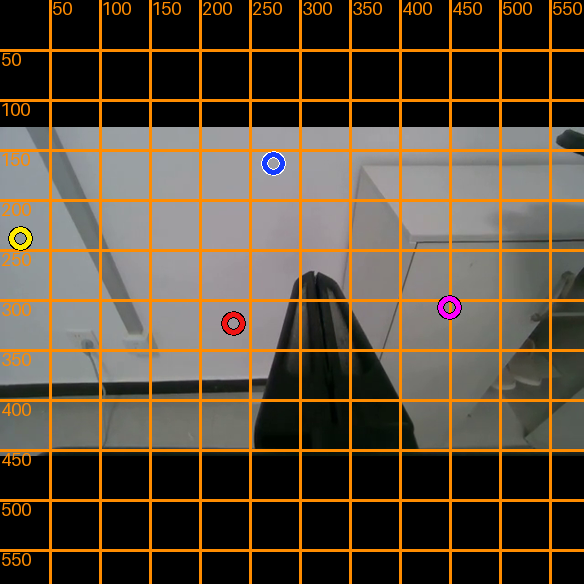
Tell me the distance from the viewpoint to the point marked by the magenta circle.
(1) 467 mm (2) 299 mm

(1)

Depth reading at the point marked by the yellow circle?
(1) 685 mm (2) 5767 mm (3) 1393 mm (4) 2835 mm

(1)

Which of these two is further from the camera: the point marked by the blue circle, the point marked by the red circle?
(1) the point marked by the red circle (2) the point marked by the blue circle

(1)

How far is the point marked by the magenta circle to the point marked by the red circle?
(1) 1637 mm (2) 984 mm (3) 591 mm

(3)

